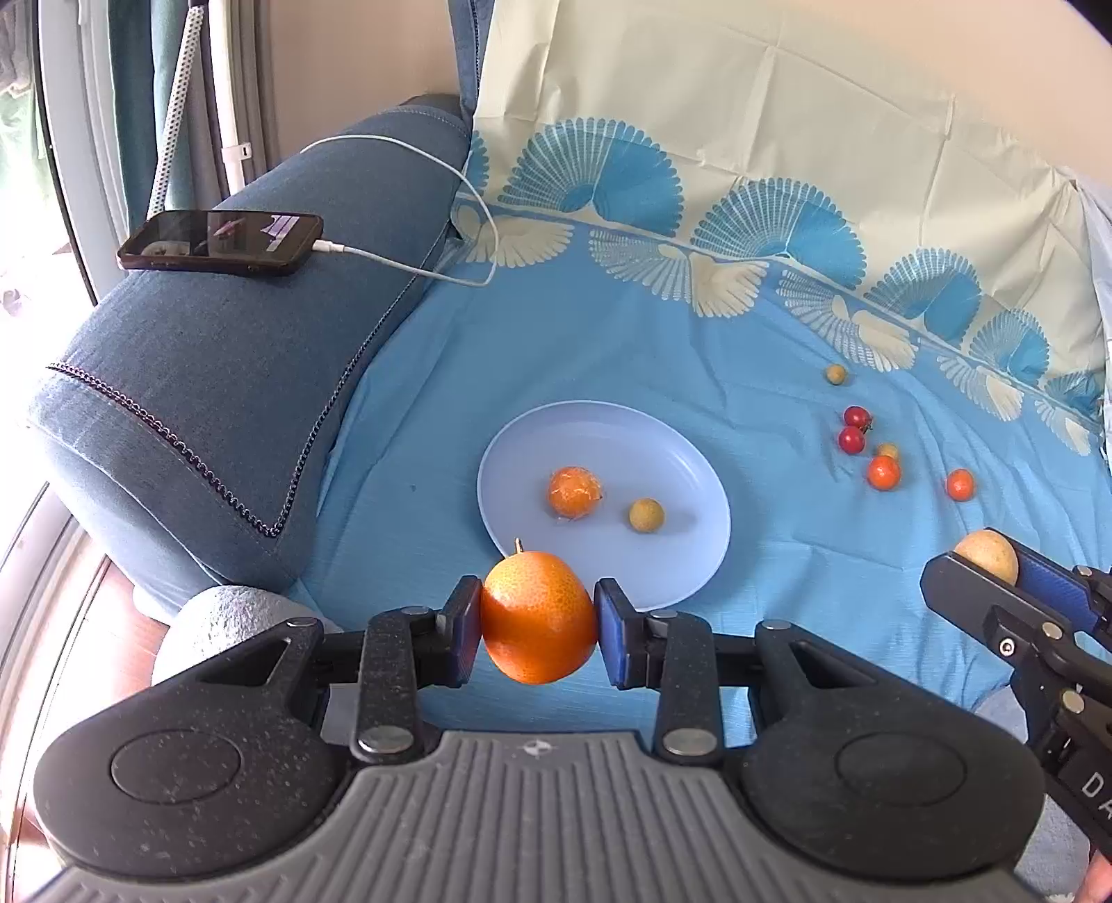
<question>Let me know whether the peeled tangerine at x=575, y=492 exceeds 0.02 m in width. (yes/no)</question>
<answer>Yes.</answer>
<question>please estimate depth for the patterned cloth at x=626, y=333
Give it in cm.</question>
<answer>About 56 cm.</answer>
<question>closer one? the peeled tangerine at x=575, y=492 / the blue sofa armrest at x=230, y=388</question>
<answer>The blue sofa armrest sits closer.</answer>
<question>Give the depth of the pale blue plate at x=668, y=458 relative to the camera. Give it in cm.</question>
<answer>The depth is 44 cm.</answer>
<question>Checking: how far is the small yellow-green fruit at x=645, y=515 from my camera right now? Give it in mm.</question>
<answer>I'd estimate 383 mm.</answer>
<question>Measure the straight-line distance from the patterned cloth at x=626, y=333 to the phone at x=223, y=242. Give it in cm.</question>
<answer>approx 42 cm</answer>
